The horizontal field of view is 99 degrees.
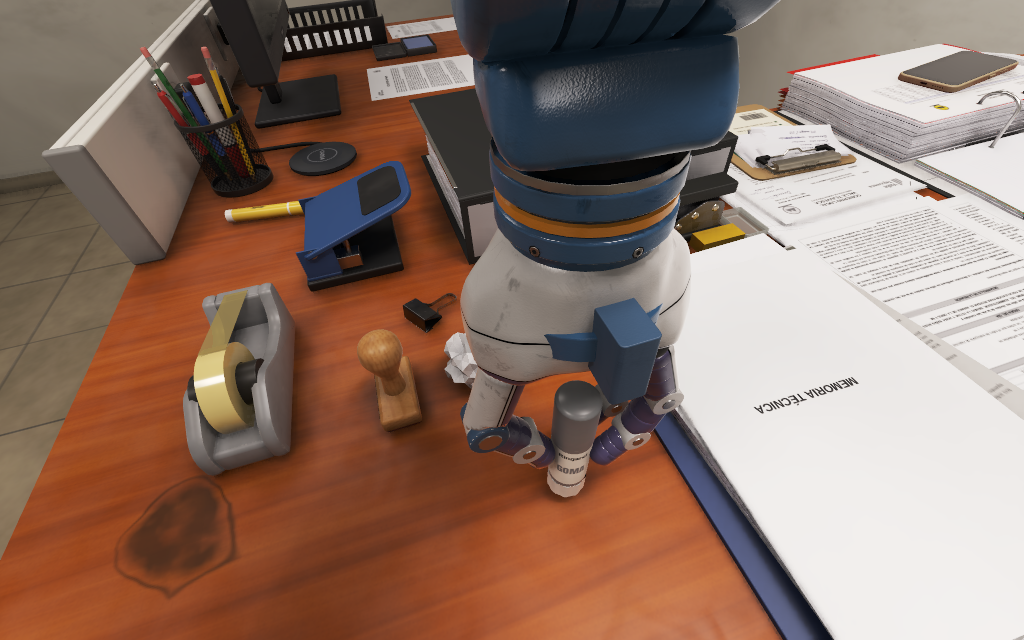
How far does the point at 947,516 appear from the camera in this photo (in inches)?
10.29

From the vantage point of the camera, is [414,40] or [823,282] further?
[414,40]

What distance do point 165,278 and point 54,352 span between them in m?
1.514

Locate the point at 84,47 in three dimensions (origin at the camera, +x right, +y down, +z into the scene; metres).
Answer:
(-1.973, -1.258, 2.040)

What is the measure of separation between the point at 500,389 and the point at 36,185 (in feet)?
11.080

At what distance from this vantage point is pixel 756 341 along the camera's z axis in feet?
1.186

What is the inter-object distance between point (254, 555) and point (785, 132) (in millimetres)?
779

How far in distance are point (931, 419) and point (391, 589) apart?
1.237 ft

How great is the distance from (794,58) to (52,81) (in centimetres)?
335.4

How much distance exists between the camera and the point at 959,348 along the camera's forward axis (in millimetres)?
366

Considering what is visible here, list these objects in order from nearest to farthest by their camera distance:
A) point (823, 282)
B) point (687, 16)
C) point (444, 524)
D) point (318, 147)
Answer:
point (687, 16) → point (444, 524) → point (823, 282) → point (318, 147)

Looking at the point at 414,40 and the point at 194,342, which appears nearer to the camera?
the point at 194,342

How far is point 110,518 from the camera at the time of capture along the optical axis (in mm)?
309

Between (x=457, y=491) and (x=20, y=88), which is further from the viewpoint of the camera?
(x=20, y=88)

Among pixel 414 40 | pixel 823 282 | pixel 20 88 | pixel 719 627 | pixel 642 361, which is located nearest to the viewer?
pixel 642 361

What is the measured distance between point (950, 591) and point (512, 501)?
243mm

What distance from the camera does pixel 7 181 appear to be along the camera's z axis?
228.1 cm

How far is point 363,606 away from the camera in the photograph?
10.36 inches

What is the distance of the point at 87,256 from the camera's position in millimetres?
1865

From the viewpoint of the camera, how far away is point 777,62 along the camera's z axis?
1922 mm

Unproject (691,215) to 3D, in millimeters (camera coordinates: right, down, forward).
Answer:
(191, -111, 470)

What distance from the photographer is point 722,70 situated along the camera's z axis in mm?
103

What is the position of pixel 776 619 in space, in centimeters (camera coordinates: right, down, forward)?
(14.6, 16.5, 24.4)
